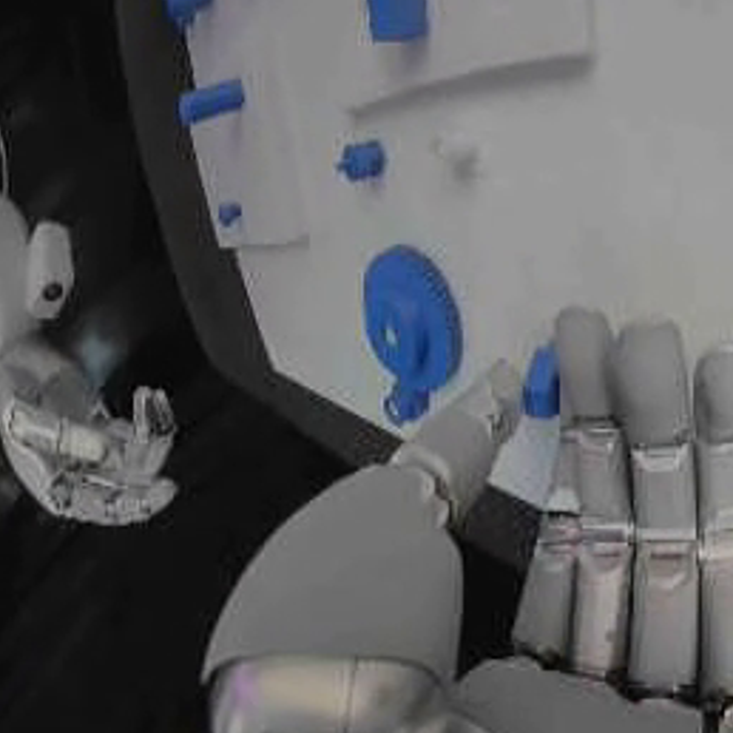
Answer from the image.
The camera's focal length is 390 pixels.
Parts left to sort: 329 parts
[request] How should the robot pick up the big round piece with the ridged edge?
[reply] It should grip it gently but firmly, taking care not to press hard on the fine ridges around its rim.
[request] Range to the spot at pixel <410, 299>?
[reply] Its depth is about 0.174 metres.
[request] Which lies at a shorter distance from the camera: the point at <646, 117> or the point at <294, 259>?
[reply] Going with the point at <646, 117>.
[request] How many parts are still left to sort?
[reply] There are 329 parts left to sort.
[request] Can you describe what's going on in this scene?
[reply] A grey robotic hand reaches over a pale work surface where several blue parts are laid out, some on white sheets. Another robotic hand is visible off to the left against a dark background.
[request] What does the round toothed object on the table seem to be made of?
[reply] It looks like it's made of plastic.
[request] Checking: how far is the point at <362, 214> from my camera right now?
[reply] About 0.202 metres from the camera.
